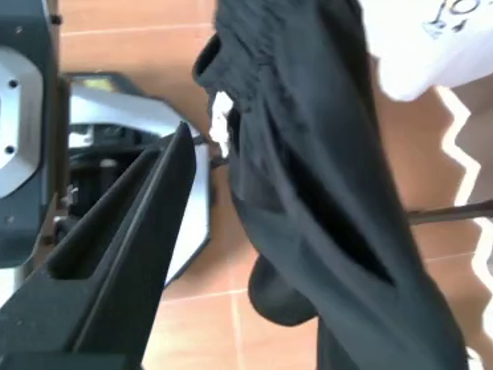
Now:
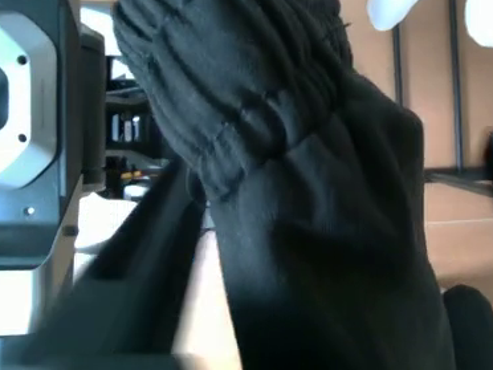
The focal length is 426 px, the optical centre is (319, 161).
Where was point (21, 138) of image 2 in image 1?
[9, 150]
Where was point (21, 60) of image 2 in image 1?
[12, 84]
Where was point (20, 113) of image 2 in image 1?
[9, 129]
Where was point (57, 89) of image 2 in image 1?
[41, 112]
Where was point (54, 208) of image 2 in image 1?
[35, 216]
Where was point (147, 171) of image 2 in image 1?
hidden
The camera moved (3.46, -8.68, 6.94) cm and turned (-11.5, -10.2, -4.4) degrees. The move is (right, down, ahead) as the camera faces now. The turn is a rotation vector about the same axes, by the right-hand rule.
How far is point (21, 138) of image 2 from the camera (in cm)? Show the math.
Same point in image 1: (9, 150)
Lens distortion: too large to triangulate
Depth ≈ 33.2 cm
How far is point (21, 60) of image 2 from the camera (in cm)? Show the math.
Same point in image 1: (12, 84)
Lens distortion: too large to triangulate
Depth ≈ 33.0 cm
